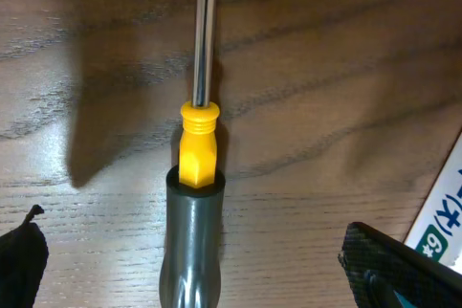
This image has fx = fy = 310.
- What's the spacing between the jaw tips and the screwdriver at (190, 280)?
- My estimate: 0.020 meters.
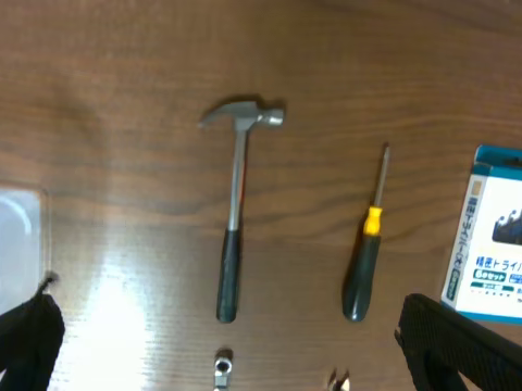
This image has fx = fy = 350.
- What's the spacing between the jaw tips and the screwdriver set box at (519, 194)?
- My estimate: 0.305 meters.
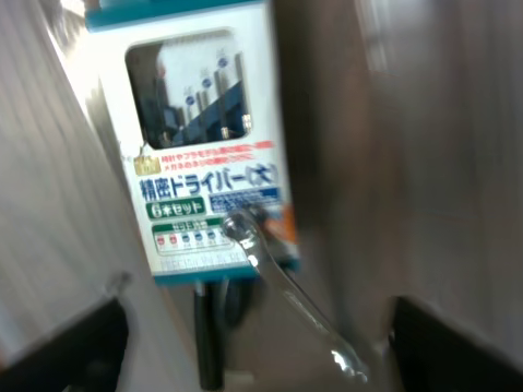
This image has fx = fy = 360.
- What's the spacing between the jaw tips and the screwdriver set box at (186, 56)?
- My estimate: 0.108 meters.
